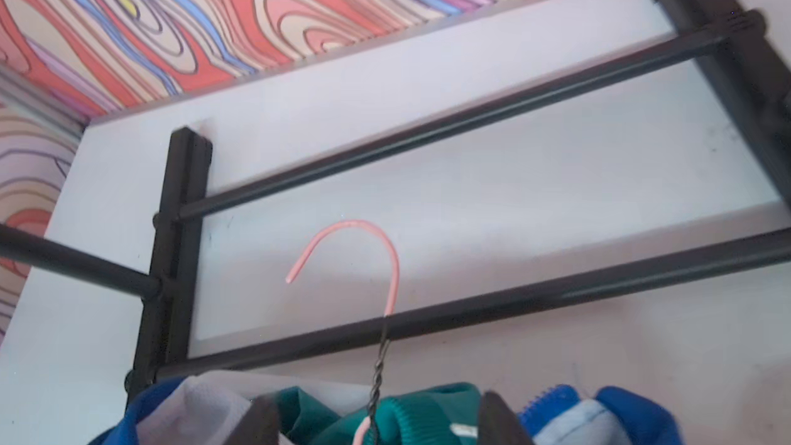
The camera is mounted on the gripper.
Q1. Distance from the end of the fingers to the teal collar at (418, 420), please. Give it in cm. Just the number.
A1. 10.3

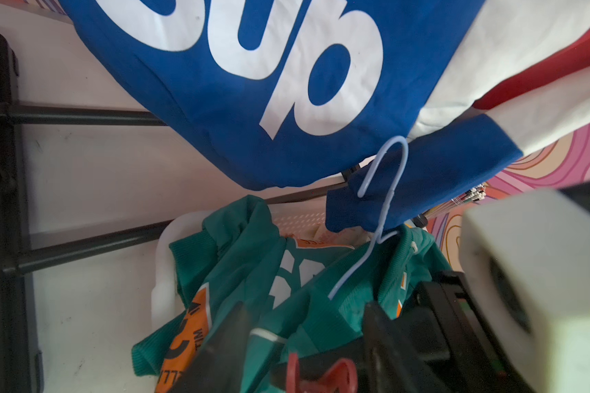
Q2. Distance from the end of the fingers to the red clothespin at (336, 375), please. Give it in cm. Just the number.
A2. 3.3

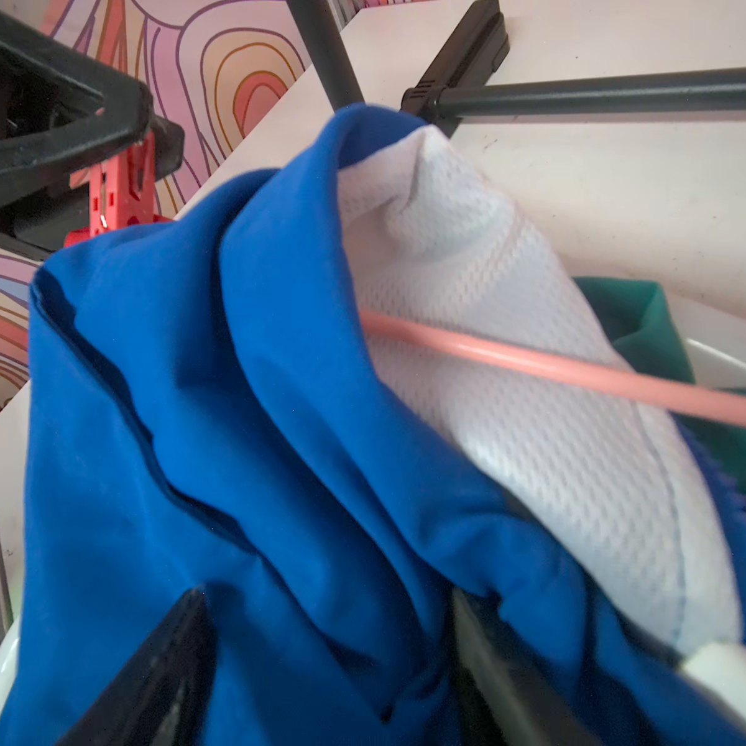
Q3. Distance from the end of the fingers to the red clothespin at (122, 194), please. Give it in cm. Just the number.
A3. 14.9

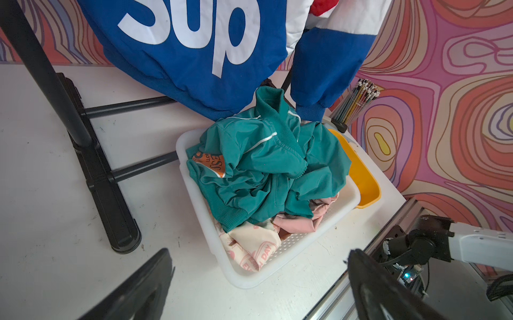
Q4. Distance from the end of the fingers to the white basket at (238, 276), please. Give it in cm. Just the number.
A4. 17.4

